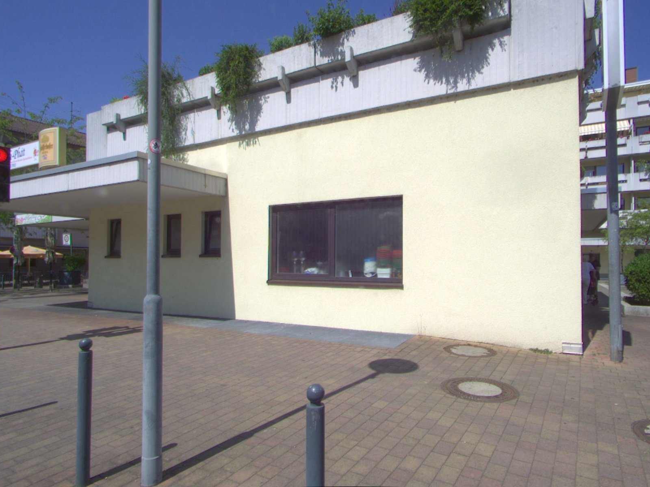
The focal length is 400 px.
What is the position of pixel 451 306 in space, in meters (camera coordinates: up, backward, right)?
(-0.98, -6.32, 2.04)

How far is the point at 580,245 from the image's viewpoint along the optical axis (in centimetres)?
542

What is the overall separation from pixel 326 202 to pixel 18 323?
685 cm

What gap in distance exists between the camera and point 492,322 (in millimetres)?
5989

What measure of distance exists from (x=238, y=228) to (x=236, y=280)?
3.56ft

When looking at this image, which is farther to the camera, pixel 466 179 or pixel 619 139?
pixel 466 179

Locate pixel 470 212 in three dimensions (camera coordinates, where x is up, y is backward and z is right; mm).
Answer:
(480, -6265, 2324)

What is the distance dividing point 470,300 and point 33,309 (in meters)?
11.0

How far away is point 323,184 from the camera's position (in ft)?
25.2

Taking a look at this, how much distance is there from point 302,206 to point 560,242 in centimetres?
461

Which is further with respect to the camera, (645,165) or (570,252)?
(645,165)

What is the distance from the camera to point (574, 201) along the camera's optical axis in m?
5.50

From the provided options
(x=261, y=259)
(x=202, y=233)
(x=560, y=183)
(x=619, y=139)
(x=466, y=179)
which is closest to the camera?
(x=619, y=139)

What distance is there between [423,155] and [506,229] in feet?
5.89

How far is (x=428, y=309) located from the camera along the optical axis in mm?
6531

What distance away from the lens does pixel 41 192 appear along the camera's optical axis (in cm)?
898

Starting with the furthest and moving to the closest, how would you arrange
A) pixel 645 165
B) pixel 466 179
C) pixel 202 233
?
1. pixel 645 165
2. pixel 202 233
3. pixel 466 179

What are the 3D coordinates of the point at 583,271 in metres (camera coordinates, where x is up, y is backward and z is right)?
(-0.38, -5.36, 3.61)

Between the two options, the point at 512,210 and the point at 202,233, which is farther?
the point at 202,233

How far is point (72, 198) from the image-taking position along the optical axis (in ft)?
32.3

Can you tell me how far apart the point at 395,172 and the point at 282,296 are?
129 inches

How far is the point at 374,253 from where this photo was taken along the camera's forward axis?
7196 mm

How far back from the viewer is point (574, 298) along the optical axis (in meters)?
5.43
